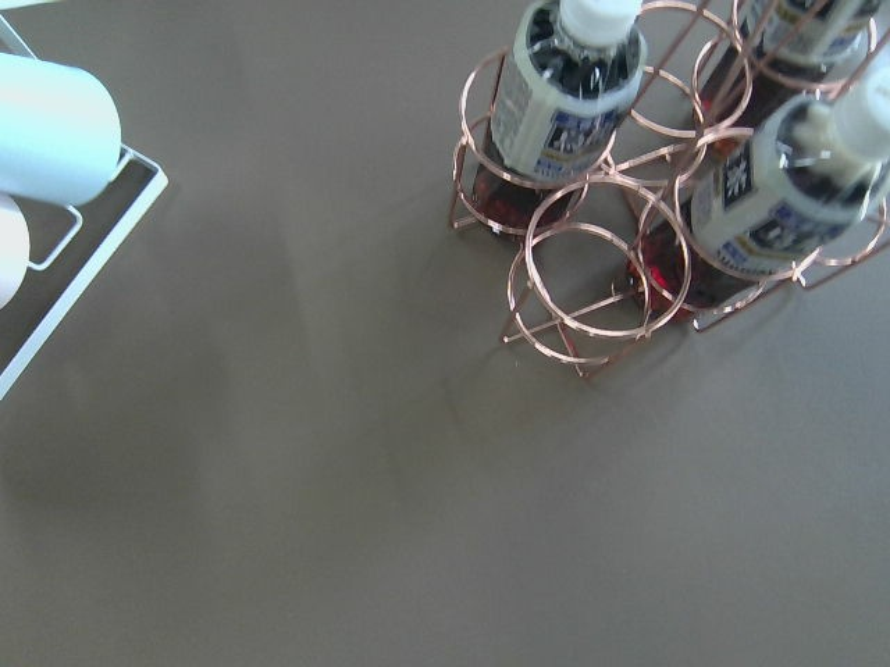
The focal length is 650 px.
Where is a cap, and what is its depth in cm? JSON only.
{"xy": [591, 21], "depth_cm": 25.2}
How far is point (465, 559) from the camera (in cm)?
39.8
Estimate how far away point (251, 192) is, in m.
0.455
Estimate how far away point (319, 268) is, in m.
0.443
